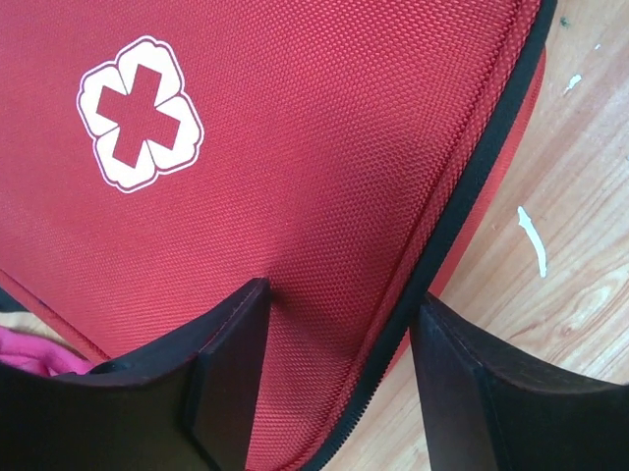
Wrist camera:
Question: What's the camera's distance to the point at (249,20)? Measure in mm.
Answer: 142 millimeters.

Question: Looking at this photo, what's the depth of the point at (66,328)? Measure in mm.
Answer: 203 millimeters.

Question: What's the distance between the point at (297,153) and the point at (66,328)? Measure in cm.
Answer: 14.5 centimeters.

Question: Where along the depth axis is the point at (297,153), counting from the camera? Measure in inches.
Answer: 5.5 inches.

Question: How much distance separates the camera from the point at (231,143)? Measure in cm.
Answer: 15.1 centimeters.

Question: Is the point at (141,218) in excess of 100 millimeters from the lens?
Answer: Yes.

